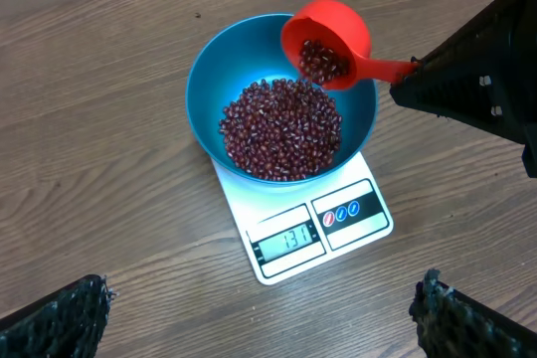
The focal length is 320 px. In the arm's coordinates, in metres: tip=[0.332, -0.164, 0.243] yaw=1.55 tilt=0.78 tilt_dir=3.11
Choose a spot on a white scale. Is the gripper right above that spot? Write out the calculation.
White scale: pixel (305, 223)
Spot straight below the gripper: (261, 289)
Gap right in the image ≈ 0.045 m
Gap up in the image ≈ 0.065 m
Image right, in the arm's axes = (cos(yaw), sin(yaw)) = (cos(1.55), sin(1.55)) = (0.021, 1.000)
Image up, in the arm's axes = (-sin(yaw), cos(yaw)) = (-1.000, 0.021)
Move = gap right · image right + gap up · image up = 0.045 · (0.021, 1.000) + 0.065 · (-1.000, 0.021) = (-0.064, 0.046) m
Target = tip + move = (0.332, -0.164) + (-0.064, 0.046) = (0.268, -0.118) m
Length of the move = √((-0.064)² + 0.046²) = 0.079 m
Lined up (within 0.02 m)? 0.079 ≥ 0.02, so no
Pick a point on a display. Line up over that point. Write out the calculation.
Display: pixel (291, 239)
Spot straight below the gripper: (261, 289)
Gap right in the image ≈ 0.031 m
Gap up in the image ≈ 0.050 m
Image right, in the arm's axes = (cos(yaw), sin(yaw)) = (cos(1.55), sin(1.55)) = (0.021, 1.000)
Image up, in the arm's axes = (-sin(yaw), cos(yaw)) = (-1.000, 0.021)
Move = gap right · image right + gap up · image up = 0.031 · (0.021, 1.000) + 0.050 · (-1.000, 0.021) = (-0.049, 0.032) m
Target = tip + move = (0.332, -0.164) + (-0.049, 0.032) = (0.283, -0.132) m
Length of the move = √((-0.049)² + 0.032²) = 0.059 m
Already lined up (within 0.02 m)? 0.059 ≥ 0.02, so no
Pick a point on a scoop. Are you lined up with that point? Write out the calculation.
Scoop: pixel (327, 21)
Spot straight below the gripper: (261, 289)
Gap right in the image ≈ 0.040 m
Gap up in the image ≈ 0.161 m
Image right, in the arm's axes = (cos(yaw), sin(yaw)) = (cos(1.55), sin(1.55)) = (0.021, 1.000)
Image up, in the arm's axes = (-sin(yaw), cos(yaw)) = (-1.000, 0.021)
Move = gap right · image right + gap up · image up = 0.040 · (0.021, 1.000) + 0.161 · (-1.000, 0.021) = (-0.160, 0.043) m
Target = tip + move = (0.332, -0.164) + (-0.160, 0.043) = (0.172, -0.121) m
Length of the move = √((-0.160)² + 0.043²) = 0.166 m
Lined up (within 0.02 m)? 0.166 ≥ 0.02, so no
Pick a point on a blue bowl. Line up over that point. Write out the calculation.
Blue bowl: pixel (241, 59)
Spot straight below the gripper: (261, 289)
Gap right in the image ≈ -0.024 m
Gap up in the image ≈ 0.224 m
Image right, in the arm's axes = (cos(yaw), sin(yaw)) = (cos(1.55), sin(1.55)) = (0.021, 1.000)
Image up, in the arm's axes = (-sin(yaw), cos(yaw)) = (-1.000, 0.021)
Move = gap right · image right + gap up · image up = -0.024 · (0.021, 1.000) + 0.224 · (-1.000, 0.021) = (-0.225, -0.019) m
Target = tip + move = (0.332, -0.164) + (-0.225, -0.019) = (0.107, -0.183) m
Length of the move = √((-0.225)² + (-0.019)²) = 0.226 m
Already lined up (within 0.02 m)? 0.226 ≥ 0.02, so no
